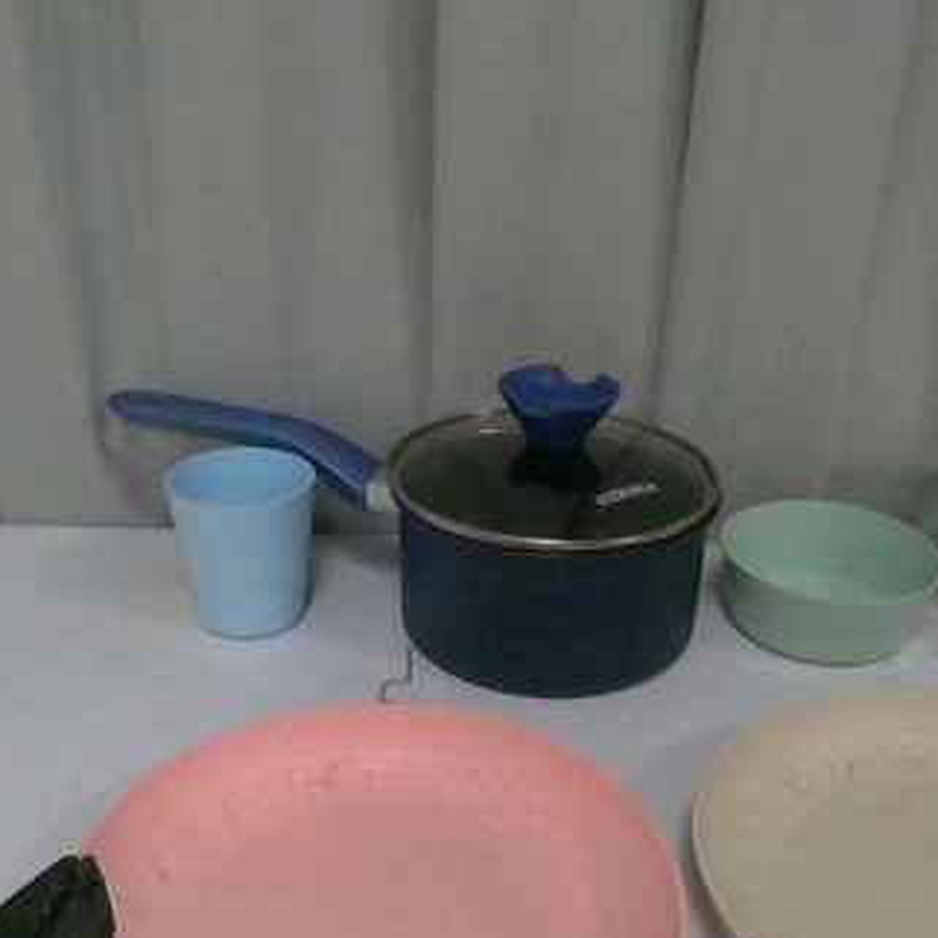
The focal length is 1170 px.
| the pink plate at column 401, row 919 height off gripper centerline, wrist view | Down 253 mm. |
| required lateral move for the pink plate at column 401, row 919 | Left. |
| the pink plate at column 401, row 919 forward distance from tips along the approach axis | 254 mm. |
